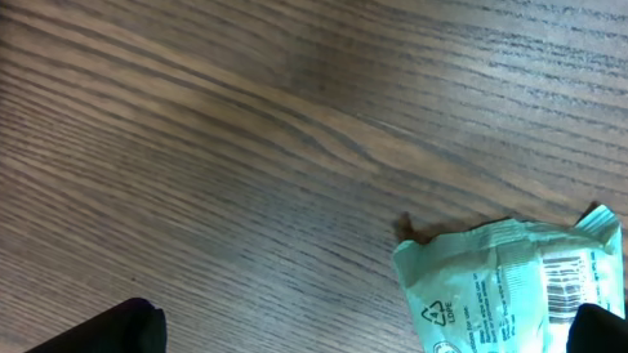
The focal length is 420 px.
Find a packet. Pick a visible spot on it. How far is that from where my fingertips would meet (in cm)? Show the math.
Where the fingertips would meet: at (355, 324), depth ≈ 9.5 cm
Packet: at (499, 282), depth ≈ 15.1 cm
Ahead = object depth − fingertip depth = 15.1 − 9.5 = 5.6 cm
Right of the fingertips ≈ 5.2 cm
Down from the fingertips ≈ 0.5 cm
Straight-line distance = √(ahead² + right² + down²) = √(5.6² + 5.2² + 0.5²) = 7.7 cm
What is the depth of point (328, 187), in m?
0.17
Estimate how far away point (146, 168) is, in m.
0.17
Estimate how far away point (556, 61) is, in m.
0.15
